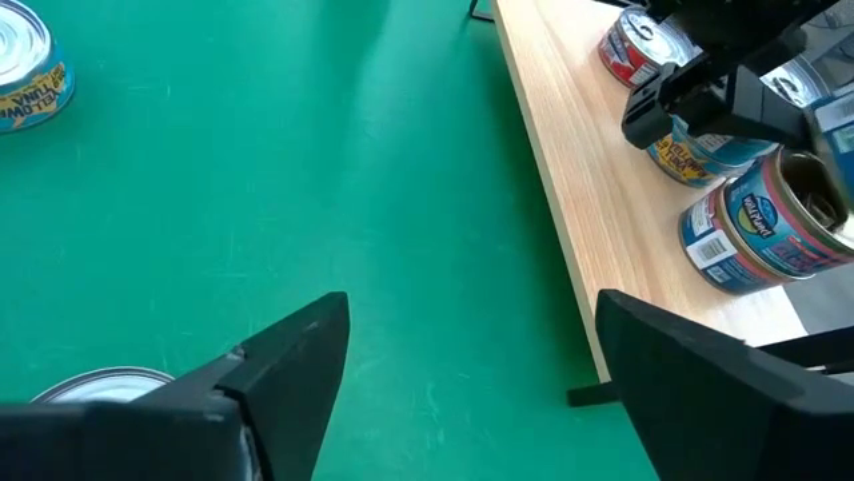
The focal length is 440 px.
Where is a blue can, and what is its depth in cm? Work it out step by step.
Position in the image: (727, 265)
Endpoints: (692, 205), (758, 291)
Size in the image = √((758 - 692)² + (291 - 205)²) = 108 px
Actual size ≈ 7.5 cm
Distance from the camera = focal length × actual size / size in the image = 440 × 7.5 / 108 = 30.6 cm
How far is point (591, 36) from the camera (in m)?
0.431
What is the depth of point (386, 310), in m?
0.285
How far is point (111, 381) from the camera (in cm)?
19.4
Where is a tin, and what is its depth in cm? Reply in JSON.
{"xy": [36, 72], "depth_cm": 25.2}
